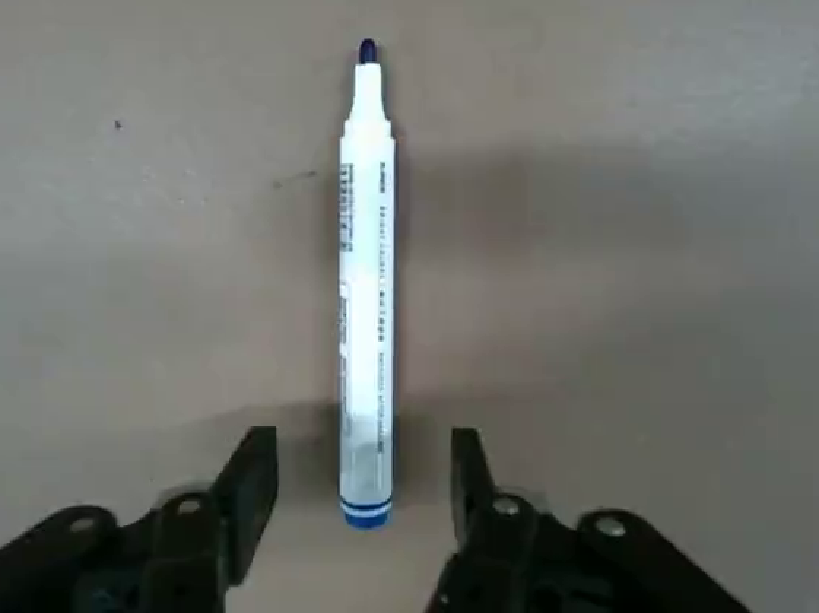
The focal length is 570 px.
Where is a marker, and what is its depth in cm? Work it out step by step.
Position in the image: (368, 283)
Edges: (367, 40), (367, 527)
Apparent size = 527 - 40 = 487 px
Physical size ≈ 13.8 cm
Depth = focal length · physical size / apparent size = 570 · 13.8 / 487 = 16.2 cm
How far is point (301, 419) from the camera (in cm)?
17.1
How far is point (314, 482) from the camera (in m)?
0.174
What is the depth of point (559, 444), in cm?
17.4
